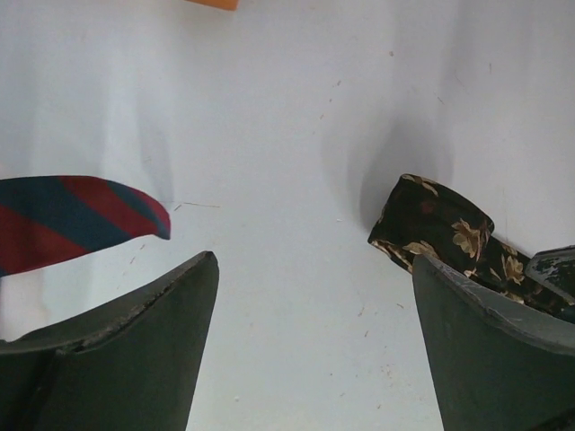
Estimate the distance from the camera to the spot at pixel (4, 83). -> About 0.252 m.
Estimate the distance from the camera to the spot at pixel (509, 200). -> About 0.349 m.
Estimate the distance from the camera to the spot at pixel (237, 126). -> About 0.287 m.
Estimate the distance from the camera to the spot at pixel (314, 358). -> About 0.299 m.
